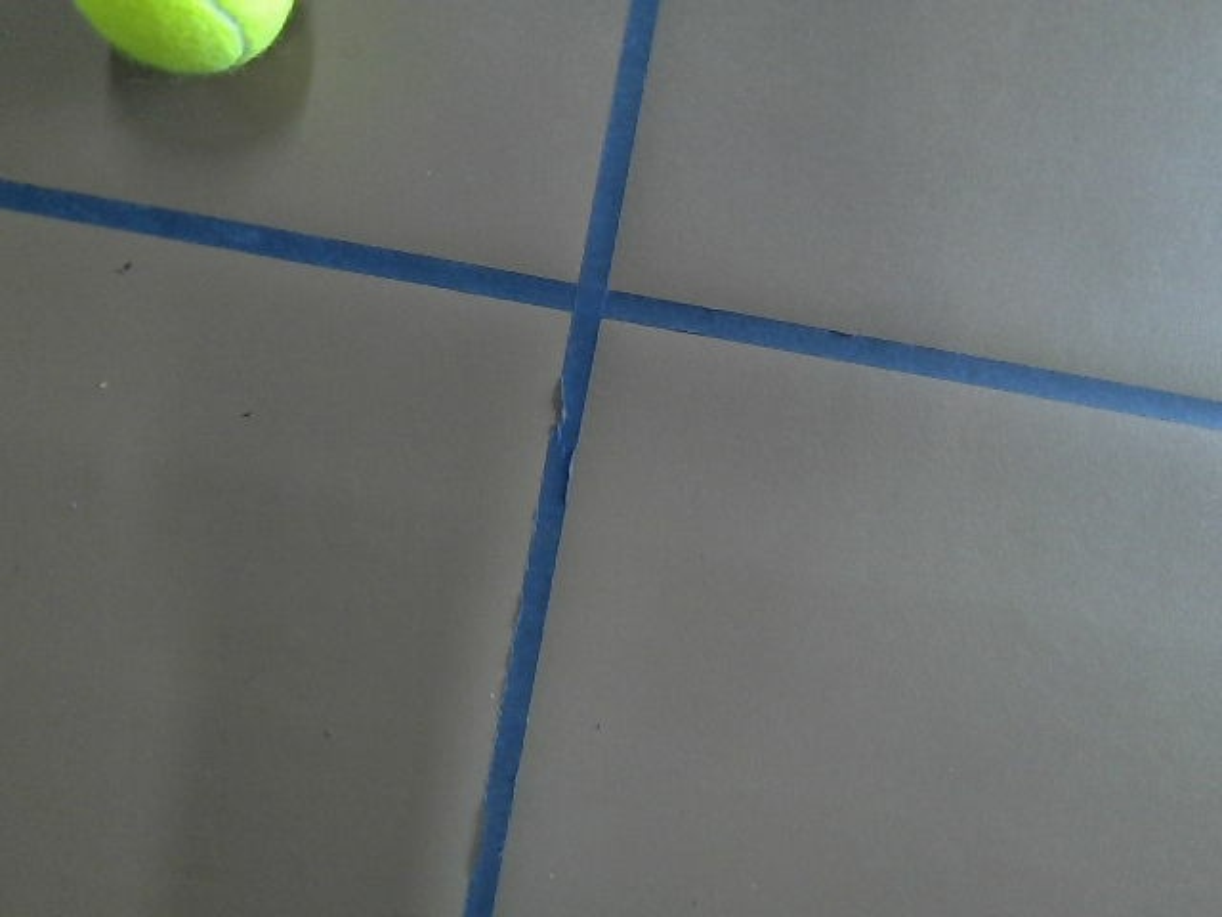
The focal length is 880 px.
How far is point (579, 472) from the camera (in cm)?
31.0
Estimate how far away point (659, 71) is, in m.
0.307
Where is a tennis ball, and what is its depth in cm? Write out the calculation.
Location: (180, 37)
Edge pixels: (104, 37), (275, 37)
Size in the image = 275 - 104 = 171 px
True size ≈ 5.0 cm
Depth = focal length * true size / size in the image = 880 * 5.0 / 171 = 25.7 cm
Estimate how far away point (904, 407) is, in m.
0.312
